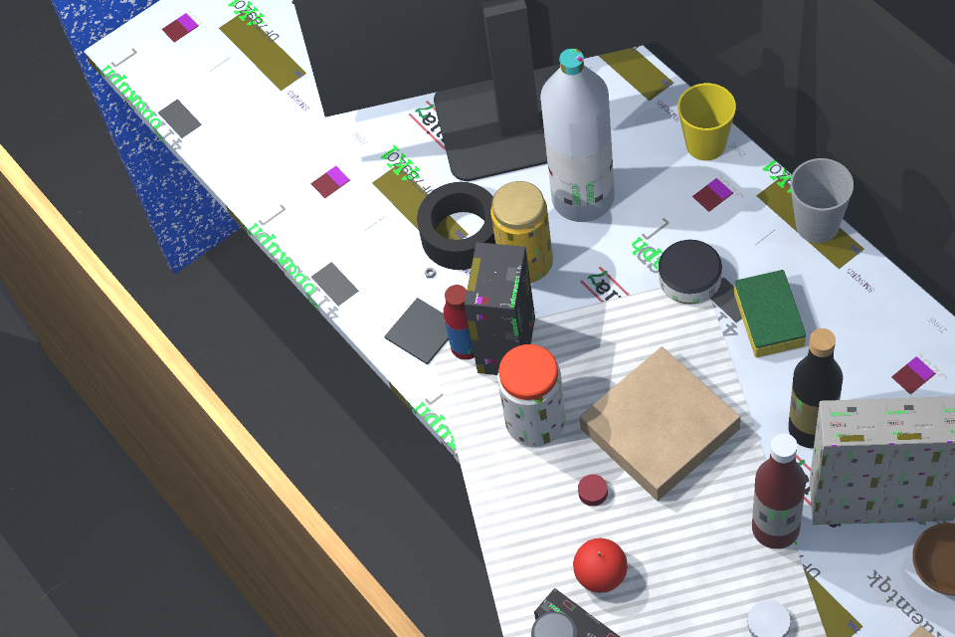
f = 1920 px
(1) For this image, determine the depth of the monitor at <470, 51>.
(1) 2.60m
(2) 3.96m
(3) 1.12m
(4) 1.70m
Solution: (1)
(2) I'd like the distance from the camera to the tile at <420, 331>.
(1) 0.37m
(2) 2.59m
(3) 0.71m
(4) 1.36m
Solution: (2)
(3) How far is the surface at <304, 261> from where the picture was taken?
(1) 1.59m
(2) 2.67m
Solution: (2)
(4) How far is the cup at <706, 119> from me, looking through this camera?
(1) 1.26m
(2) 2.70m
Solution: (2)
(5) Depth to the surface at <877, 254>, please.
(1) 2.59m
(2) 1.20m
(3) 0.56m
(4) 0.26m
Solution: (1)
(6) Determine whether the surface at <406, 431> is positioned farther from the camera than the surface at <524, 167>.
(1) Yes
(2) No
Solution: (1)
(7) Estimate how far from the lens the surface at <673, 246> is.
(1) 2.59m
(2) 4.50m
Solution: (1)
